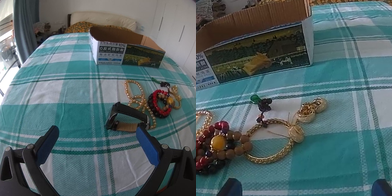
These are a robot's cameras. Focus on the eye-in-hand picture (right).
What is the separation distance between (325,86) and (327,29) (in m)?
0.256

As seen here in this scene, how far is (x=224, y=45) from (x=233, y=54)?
0.88 inches

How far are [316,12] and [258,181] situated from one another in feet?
1.992

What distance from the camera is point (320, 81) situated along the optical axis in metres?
0.305

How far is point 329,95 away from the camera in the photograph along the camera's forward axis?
0.905ft

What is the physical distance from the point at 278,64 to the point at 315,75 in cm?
7.3

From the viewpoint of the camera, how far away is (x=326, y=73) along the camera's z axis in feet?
1.047

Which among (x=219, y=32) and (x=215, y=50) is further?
(x=219, y=32)

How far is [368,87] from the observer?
27.2 centimetres

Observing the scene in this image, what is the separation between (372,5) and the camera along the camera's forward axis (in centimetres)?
64.9

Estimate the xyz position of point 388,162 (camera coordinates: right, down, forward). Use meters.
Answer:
(0.095, 0.063, 0.172)

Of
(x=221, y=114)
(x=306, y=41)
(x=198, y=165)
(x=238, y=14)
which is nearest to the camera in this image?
(x=198, y=165)

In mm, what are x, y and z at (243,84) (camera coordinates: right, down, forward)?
(-92, -27, 354)

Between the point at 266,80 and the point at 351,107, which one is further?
the point at 266,80

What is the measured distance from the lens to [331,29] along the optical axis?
1.563 ft

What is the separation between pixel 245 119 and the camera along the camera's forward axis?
27.4 cm

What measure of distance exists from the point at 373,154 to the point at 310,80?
6.45 inches

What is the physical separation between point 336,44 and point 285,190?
31.8 cm

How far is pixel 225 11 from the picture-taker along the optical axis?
247.9 centimetres

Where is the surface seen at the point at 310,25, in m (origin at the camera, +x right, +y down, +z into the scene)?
(0.027, -0.127, 0.326)

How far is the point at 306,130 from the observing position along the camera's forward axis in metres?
0.232

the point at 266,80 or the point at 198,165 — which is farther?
the point at 266,80

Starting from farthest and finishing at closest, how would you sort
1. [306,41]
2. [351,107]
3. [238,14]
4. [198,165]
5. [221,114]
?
[238,14] → [306,41] → [221,114] → [351,107] → [198,165]
